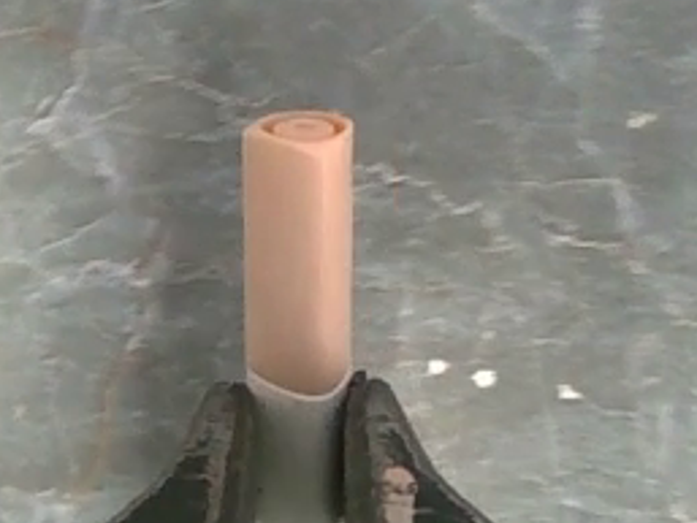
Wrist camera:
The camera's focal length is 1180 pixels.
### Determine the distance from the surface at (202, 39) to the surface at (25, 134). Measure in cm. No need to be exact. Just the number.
3

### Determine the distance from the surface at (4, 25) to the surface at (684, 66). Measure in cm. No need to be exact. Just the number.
10

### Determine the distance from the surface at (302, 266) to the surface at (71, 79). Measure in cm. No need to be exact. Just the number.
5

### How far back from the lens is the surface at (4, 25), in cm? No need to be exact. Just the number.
16

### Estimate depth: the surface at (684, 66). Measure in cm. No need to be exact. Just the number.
18

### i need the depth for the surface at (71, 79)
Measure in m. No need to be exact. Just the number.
0.16

